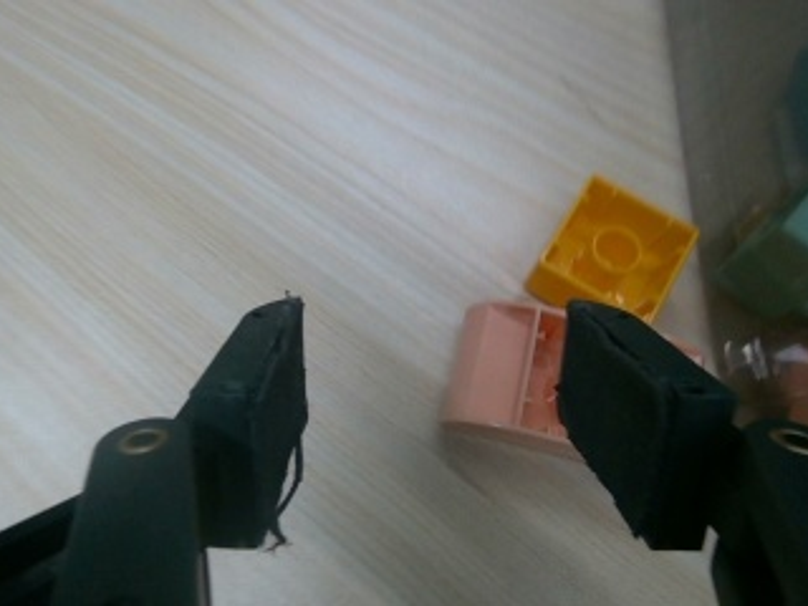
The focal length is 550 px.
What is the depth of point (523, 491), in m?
0.144
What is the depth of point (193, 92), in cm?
18.6
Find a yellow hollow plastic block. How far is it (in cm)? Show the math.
Pixel: (614, 256)
Edges: (556, 231), (668, 290)
Size in pixels = √((668 − 556)² + (290 − 231)²) = 127 px
True size ≈ 3.2 cm
Distance = focal length × true size / size in pixels = 550 × 3.2 / 127 = 13.9 cm
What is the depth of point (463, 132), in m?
0.180
